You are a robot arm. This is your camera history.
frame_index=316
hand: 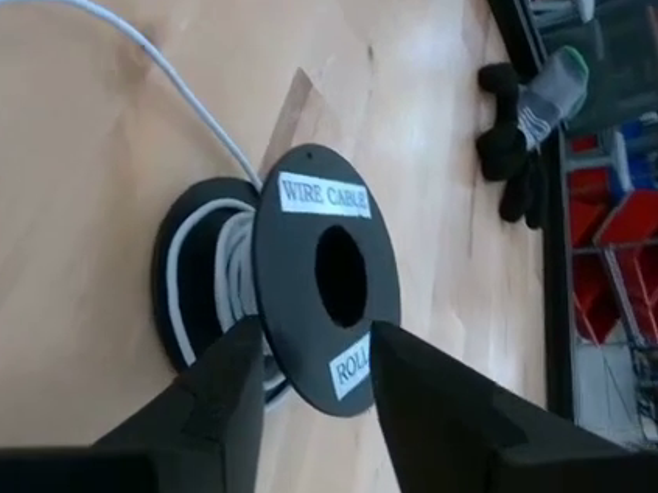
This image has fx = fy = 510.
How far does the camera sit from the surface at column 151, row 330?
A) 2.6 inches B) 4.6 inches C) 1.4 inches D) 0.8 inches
B
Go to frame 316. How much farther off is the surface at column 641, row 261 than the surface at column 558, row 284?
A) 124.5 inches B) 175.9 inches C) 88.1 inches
C
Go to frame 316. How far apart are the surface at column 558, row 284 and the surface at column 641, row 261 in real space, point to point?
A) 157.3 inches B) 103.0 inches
B
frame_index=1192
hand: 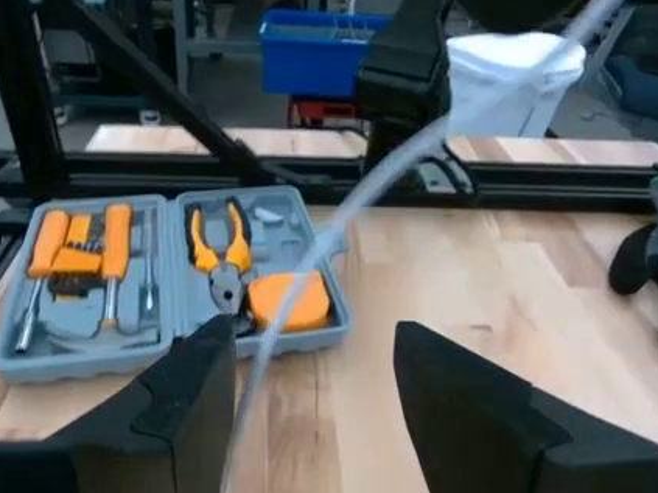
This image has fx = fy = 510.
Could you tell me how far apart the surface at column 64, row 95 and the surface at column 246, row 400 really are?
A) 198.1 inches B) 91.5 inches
B
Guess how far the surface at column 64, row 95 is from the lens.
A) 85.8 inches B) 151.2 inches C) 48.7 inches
A
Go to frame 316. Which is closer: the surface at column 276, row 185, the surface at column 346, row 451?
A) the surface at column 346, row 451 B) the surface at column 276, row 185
B
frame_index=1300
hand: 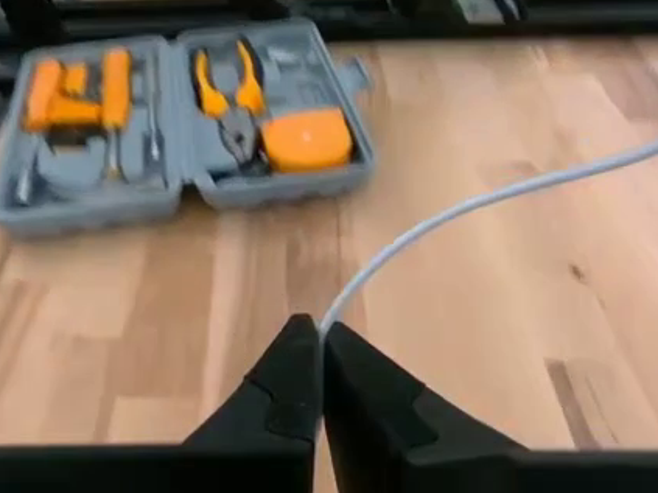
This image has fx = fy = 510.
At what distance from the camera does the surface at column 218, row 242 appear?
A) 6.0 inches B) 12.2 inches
B
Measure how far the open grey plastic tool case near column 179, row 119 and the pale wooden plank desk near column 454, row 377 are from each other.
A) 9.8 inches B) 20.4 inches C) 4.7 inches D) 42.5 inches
A
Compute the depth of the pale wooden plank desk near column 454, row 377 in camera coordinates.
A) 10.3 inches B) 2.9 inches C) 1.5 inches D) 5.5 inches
A
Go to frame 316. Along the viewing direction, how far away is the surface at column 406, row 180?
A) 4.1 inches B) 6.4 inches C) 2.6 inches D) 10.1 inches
D
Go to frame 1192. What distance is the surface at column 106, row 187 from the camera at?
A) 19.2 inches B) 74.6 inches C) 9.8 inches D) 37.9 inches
A
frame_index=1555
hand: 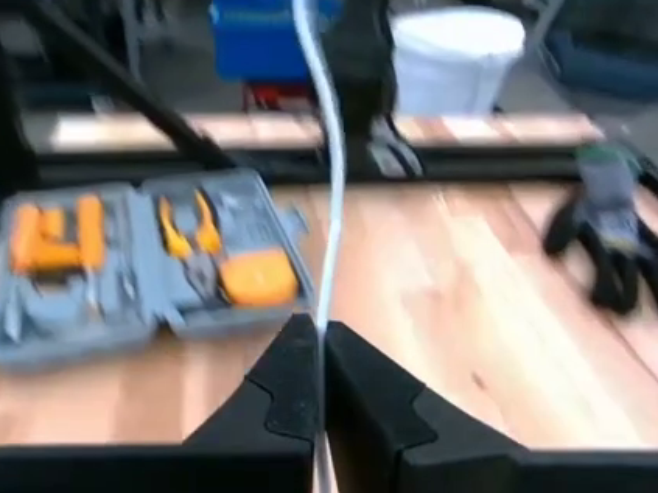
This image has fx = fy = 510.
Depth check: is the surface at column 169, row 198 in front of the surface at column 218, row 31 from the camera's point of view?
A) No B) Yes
B
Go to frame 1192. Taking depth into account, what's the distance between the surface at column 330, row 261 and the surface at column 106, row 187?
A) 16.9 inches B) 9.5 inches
B
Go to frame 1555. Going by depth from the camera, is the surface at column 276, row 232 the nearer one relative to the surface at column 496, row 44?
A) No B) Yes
B
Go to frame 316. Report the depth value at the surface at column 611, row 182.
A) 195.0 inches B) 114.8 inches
B
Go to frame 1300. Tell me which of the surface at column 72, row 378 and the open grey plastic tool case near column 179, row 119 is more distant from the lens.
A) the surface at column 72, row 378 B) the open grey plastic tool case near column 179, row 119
B
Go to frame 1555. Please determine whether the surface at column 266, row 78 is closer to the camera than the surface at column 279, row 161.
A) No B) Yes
A
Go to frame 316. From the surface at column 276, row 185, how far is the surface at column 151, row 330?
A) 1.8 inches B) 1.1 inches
A
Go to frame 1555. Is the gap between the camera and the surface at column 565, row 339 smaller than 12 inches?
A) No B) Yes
A
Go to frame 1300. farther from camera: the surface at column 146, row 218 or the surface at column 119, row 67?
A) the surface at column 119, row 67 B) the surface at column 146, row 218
A
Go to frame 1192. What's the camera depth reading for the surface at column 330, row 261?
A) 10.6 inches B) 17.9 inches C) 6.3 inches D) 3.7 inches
B
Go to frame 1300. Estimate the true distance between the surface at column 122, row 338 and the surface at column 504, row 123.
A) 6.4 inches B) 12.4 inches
B
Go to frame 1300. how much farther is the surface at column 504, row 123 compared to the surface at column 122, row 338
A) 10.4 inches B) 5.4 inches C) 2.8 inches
B
